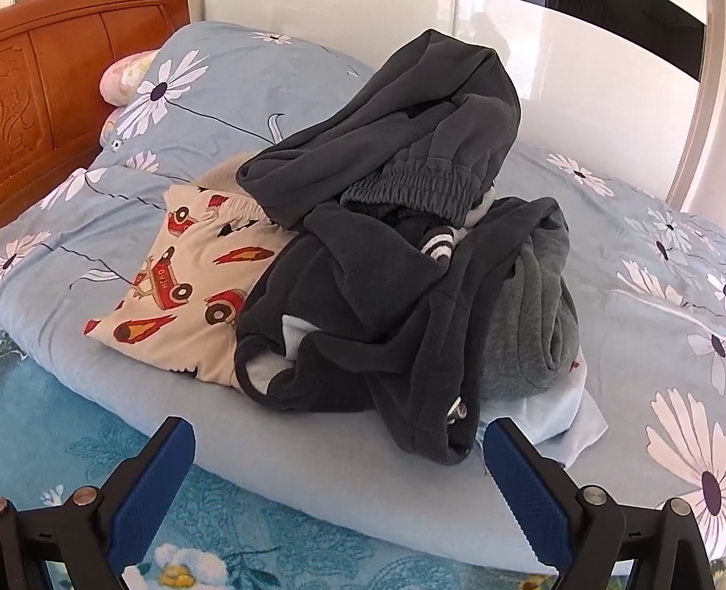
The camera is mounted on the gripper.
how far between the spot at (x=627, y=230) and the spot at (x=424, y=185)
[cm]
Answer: About 61.2 centimetres.
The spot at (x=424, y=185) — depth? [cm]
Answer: About 25.5 centimetres.
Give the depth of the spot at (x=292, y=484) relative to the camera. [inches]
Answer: About 8.8 inches.
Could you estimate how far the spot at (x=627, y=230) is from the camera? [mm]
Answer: About 587 millimetres.
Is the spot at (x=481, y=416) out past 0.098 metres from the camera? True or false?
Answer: True.
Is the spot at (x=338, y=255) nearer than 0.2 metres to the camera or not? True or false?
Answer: False.
